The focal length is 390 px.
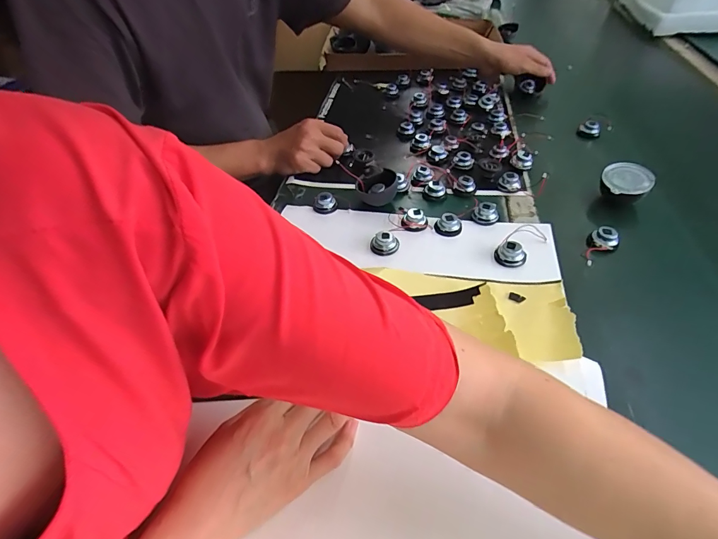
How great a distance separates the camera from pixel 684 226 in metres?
0.545

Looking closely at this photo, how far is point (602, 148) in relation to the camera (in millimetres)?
689

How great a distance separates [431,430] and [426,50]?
83.0 centimetres

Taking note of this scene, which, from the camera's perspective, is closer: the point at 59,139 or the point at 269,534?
the point at 59,139

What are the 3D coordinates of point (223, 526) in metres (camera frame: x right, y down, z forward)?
(-0.093, 0.177, 0.267)

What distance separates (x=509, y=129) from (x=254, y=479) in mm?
674

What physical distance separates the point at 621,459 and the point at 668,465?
0.079 feet

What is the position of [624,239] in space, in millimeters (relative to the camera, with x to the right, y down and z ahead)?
(357, -40, 519)

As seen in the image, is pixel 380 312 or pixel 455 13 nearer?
pixel 380 312

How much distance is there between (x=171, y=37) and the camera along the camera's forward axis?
571 mm

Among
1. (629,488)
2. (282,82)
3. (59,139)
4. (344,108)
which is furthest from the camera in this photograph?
(282,82)

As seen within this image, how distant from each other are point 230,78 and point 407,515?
2.310ft

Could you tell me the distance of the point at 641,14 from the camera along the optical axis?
1144 mm

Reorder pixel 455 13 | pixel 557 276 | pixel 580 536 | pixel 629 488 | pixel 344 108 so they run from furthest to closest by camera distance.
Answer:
pixel 455 13
pixel 344 108
pixel 557 276
pixel 580 536
pixel 629 488

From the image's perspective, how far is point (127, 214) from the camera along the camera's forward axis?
0.158m

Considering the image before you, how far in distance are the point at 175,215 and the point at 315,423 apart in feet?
0.702

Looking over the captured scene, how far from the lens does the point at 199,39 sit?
607 mm

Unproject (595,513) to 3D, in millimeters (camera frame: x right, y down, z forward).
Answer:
(128, 132, 210)

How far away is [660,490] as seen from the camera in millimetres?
201

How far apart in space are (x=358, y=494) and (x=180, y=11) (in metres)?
0.670

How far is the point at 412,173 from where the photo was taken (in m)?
0.610

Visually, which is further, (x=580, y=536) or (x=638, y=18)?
(x=638, y=18)

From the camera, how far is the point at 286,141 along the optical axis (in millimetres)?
608
